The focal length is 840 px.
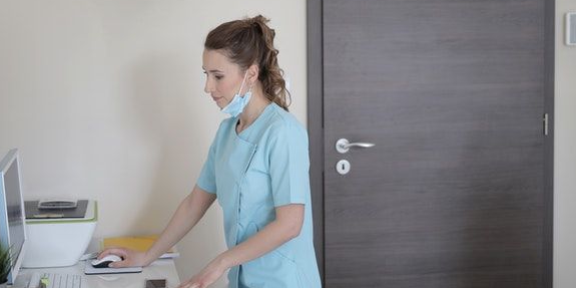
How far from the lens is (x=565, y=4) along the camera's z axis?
3254 millimetres

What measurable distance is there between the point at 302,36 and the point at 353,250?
0.81 meters

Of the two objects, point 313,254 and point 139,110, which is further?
point 139,110

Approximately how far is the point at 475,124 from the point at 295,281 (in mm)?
1362

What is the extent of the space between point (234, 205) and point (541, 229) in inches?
62.6

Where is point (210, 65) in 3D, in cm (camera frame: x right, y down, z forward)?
(-20, -21, 222)

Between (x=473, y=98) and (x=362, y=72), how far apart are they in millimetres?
456

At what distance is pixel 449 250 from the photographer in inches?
127

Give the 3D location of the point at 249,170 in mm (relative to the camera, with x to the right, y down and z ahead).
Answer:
(-98, 67, 2154)

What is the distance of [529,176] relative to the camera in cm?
327

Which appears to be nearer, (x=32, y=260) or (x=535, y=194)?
(x=32, y=260)

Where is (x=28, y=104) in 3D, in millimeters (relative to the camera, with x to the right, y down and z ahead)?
(-890, -134, 2865)

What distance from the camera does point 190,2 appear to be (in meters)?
2.96

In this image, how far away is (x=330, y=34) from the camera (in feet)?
9.96

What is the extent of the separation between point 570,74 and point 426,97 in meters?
0.60

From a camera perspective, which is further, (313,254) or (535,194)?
(535,194)

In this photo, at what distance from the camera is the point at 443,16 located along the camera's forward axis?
3.14 metres

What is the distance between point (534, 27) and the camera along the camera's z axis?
3.22m

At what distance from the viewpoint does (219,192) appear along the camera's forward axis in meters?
2.32

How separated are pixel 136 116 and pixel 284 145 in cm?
100

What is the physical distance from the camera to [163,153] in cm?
299
